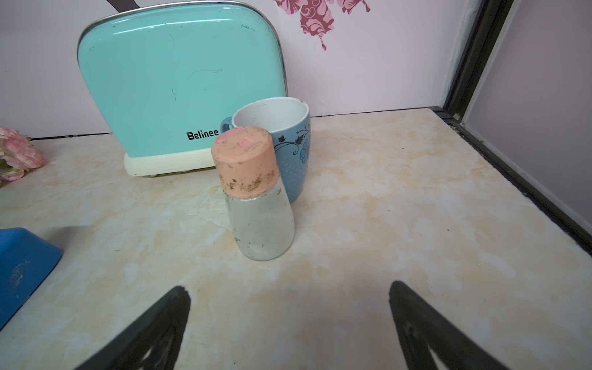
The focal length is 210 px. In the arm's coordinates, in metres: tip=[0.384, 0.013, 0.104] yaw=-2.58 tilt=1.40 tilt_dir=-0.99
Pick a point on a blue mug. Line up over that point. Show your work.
Blue mug: at (280, 114)
Going straight down, the gripper lands at: (303, 362)
Offset right in the image ~ -0.011 m
Offset up in the image ~ 0.197 m
Image right, in the arm's axes = (cos(yaw), sin(yaw)) = (cos(-2.58), sin(-2.58)) = (-0.846, -0.533)
Image up, in the arm's axes = (-sin(yaw), cos(yaw)) = (0.533, -0.846)
Move = offset right * image right + offset up * image up = -0.011 * (-0.846, -0.533) + 0.197 * (0.533, -0.846) = (0.114, -0.161) m
New position = tip + move = (0.384, 0.013) + (0.114, -0.161) = (0.498, -0.148) m
Distance to move = sqrt(0.114**2 + (-0.161)**2) = 0.197 m
Lined up to begin with (within 0.02 m)? 0.197 >= 0.02, so no
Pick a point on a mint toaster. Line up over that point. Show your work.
Mint toaster: at (175, 63)
Going straight down, the gripper lands at: (303, 362)
Offset right in the image ~ -0.132 m
Offset up in the image ~ 0.230 m
Image right, in the arm's axes = (cos(yaw), sin(yaw)) = (cos(-2.58), sin(-2.58)) = (-0.846, -0.533)
Image up, in the arm's axes = (-sin(yaw), cos(yaw)) = (0.533, -0.846)
Move = offset right * image right + offset up * image up = -0.132 * (-0.846, -0.533) + 0.230 * (0.533, -0.846) = (0.234, -0.124) m
New position = tip + move = (0.384, 0.013) + (0.234, -0.124) = (0.618, -0.111) m
Distance to move = sqrt(0.234**2 + (-0.124)**2) = 0.265 m
Lined up to begin with (within 0.02 m)? 0.265 >= 0.02, so no
